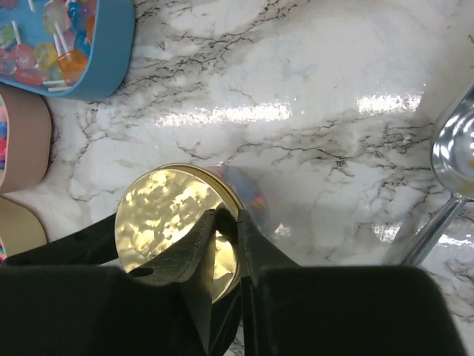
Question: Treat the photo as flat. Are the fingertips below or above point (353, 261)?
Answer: Above

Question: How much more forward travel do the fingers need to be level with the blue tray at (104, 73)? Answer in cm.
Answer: 11.3

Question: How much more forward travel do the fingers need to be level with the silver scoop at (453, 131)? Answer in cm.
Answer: 2.4

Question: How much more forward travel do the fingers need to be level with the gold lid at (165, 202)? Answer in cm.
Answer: 1.4

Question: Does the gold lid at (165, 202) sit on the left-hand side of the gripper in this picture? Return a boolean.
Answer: True

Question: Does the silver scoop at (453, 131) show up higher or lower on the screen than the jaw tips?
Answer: Higher

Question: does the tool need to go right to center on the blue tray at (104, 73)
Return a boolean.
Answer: False

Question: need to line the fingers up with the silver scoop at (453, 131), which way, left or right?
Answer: right

